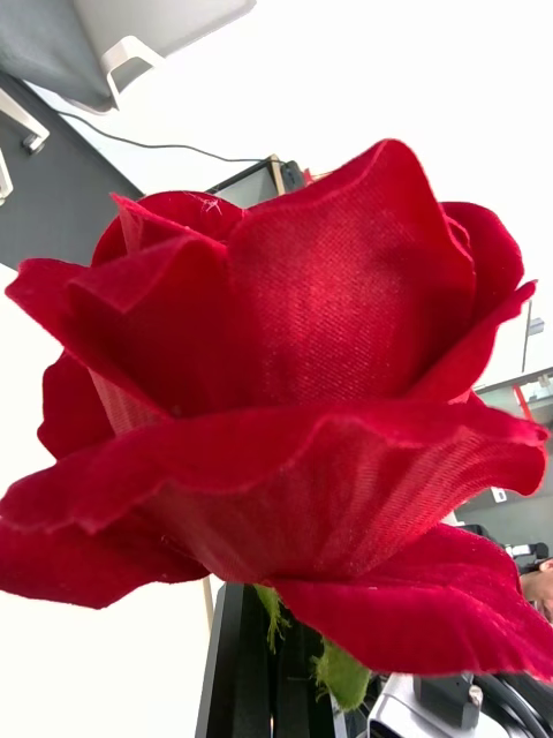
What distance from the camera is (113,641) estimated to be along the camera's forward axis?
450 millimetres

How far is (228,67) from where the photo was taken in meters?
1.793

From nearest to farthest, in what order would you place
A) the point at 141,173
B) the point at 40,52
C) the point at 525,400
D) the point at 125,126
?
the point at 40,52 → the point at 125,126 → the point at 141,173 → the point at 525,400

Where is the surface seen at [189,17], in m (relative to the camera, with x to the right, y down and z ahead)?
(-0.240, -0.999, 1.268)

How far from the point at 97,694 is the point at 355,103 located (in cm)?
225.7

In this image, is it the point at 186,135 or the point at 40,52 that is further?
the point at 186,135

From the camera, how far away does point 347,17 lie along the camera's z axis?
168.6cm

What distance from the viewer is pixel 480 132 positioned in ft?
7.319

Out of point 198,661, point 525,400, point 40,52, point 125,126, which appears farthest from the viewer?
point 525,400

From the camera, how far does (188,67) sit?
1.765m

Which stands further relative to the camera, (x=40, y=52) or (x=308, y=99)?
(x=308, y=99)

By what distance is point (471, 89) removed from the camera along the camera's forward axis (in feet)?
6.624

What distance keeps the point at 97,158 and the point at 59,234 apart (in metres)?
0.611

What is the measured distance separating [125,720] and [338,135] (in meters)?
2.310

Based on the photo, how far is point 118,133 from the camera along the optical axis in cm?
199.5

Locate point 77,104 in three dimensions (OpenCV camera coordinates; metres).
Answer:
(-0.571, -0.773, 1.302)

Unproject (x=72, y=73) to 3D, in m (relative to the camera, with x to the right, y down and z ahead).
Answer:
(-0.542, -0.796, 1.200)

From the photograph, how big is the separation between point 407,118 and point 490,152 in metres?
0.567

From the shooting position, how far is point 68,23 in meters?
1.272

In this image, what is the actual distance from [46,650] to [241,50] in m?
2.009

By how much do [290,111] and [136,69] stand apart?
940 mm

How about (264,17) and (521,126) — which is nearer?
(264,17)

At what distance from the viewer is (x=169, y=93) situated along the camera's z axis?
1.856m
